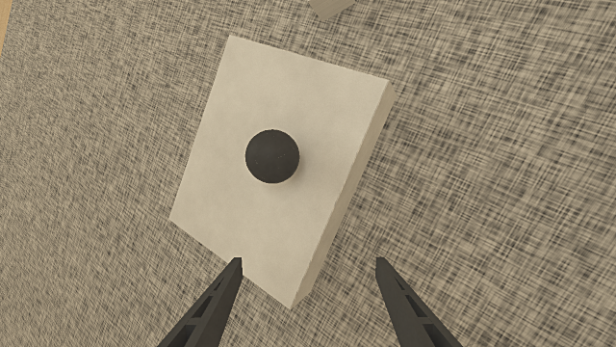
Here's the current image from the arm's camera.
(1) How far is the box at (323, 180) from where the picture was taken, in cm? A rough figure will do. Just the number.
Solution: 22
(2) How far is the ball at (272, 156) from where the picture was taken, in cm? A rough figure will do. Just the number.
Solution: 20
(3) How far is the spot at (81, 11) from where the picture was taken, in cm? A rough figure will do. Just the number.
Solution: 46
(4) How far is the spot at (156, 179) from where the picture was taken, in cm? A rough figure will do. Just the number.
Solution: 37
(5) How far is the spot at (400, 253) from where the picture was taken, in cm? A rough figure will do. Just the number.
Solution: 24
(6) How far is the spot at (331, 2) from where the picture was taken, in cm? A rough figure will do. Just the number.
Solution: 25
